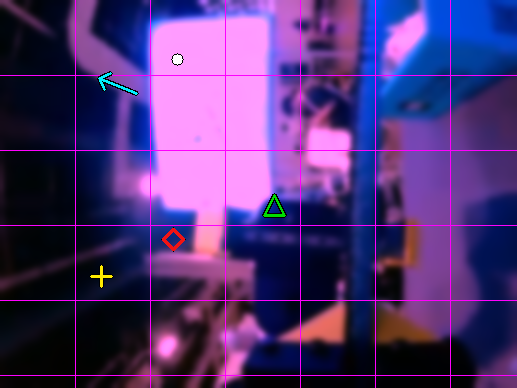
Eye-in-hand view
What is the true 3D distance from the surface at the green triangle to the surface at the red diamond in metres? ~7.07 m
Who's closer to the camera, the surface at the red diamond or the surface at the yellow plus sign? The surface at the yellow plus sign is closer.
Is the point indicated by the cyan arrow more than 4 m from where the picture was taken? Yes.
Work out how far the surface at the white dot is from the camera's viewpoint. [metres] The surface at the white dot sits about 1.64 m away.
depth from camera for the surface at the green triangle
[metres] 0.27 m, roughly.
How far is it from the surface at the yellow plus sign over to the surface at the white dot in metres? It's about 5.05 m.
